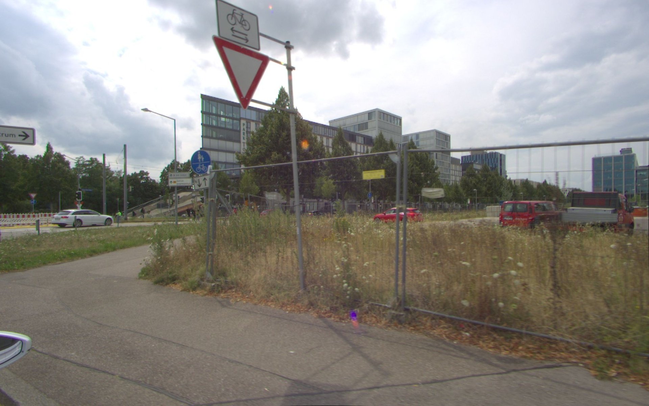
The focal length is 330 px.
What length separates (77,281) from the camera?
688 centimetres

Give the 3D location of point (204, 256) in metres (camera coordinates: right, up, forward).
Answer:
(-2.44, -0.93, 6.71)

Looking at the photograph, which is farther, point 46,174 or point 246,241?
point 46,174

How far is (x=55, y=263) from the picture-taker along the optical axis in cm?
954

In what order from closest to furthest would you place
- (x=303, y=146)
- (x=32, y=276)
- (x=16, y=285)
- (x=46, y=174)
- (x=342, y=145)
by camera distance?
1. (x=16, y=285)
2. (x=32, y=276)
3. (x=303, y=146)
4. (x=342, y=145)
5. (x=46, y=174)

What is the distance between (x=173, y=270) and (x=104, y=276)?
84.1 inches

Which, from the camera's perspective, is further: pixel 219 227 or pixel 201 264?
pixel 219 227

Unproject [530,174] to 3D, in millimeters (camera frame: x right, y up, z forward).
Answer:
(2029, 333, 3276)

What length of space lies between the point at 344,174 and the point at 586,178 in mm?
42008

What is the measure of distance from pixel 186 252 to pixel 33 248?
8.96 m

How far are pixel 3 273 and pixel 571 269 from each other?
11.5 meters

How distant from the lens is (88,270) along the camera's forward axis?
809 cm

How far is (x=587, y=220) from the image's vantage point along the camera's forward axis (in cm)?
1519

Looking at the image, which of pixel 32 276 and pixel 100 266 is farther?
pixel 100 266

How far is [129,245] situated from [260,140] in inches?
981

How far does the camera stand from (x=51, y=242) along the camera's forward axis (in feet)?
44.4

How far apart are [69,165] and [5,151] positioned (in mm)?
9050

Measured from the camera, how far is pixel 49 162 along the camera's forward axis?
181 ft

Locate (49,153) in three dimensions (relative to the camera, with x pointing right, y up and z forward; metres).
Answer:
(-46.48, 9.10, 56.04)

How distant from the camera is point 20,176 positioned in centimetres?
5733

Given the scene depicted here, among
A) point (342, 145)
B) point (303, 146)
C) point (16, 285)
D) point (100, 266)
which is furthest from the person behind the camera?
point (342, 145)

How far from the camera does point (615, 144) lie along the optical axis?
113 inches

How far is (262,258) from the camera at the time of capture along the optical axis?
6.74 m
